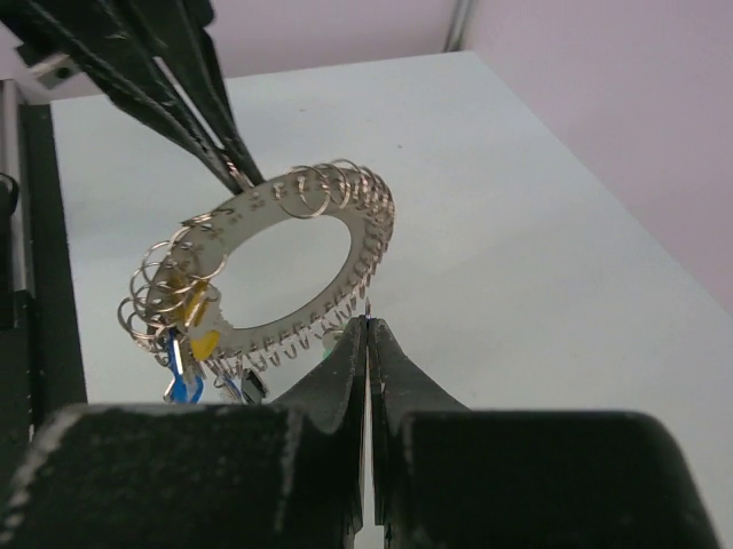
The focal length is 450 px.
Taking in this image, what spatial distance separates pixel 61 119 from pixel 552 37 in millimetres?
698

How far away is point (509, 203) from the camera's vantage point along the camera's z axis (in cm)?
60.7

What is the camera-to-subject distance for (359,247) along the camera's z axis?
0.248 m

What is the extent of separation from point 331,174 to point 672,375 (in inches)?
18.42

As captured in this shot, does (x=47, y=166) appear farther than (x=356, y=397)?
Yes

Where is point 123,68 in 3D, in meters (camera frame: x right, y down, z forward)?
(-0.084, -0.071, 0.150)

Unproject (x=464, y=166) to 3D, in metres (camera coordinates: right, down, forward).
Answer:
(0.132, -0.158, 0.637)

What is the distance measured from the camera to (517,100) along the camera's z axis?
752 millimetres

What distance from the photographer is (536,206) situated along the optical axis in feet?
2.004

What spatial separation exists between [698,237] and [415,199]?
0.354 meters

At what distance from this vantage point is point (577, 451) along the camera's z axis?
3.2cm

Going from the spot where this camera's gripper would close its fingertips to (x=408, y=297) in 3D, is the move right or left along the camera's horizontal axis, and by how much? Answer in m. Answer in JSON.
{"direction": "right", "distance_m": 0.042}

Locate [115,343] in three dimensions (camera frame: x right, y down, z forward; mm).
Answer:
(-245, 63, 423)

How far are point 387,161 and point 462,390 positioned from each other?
333 mm

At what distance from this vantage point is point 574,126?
66.7 centimetres

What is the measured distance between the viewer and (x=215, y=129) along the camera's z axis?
16.9 cm

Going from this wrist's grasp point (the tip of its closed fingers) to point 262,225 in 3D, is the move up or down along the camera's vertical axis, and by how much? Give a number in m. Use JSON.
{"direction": "up", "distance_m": 0.039}

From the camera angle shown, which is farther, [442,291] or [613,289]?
[613,289]

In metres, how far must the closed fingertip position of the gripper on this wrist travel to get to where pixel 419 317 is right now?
0.341

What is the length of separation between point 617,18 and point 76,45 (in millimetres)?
638

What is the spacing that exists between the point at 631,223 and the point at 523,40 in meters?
0.338

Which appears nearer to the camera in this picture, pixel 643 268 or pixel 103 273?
pixel 103 273

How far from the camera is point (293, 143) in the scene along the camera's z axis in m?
0.617

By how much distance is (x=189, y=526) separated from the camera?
0.097 ft

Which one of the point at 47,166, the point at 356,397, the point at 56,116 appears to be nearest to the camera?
the point at 356,397

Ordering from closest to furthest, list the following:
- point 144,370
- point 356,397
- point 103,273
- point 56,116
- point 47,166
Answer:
point 356,397 < point 144,370 < point 103,273 < point 47,166 < point 56,116

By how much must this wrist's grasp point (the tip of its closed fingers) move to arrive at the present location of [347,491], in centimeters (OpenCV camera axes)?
(-0.2, 1.2, -9.0)
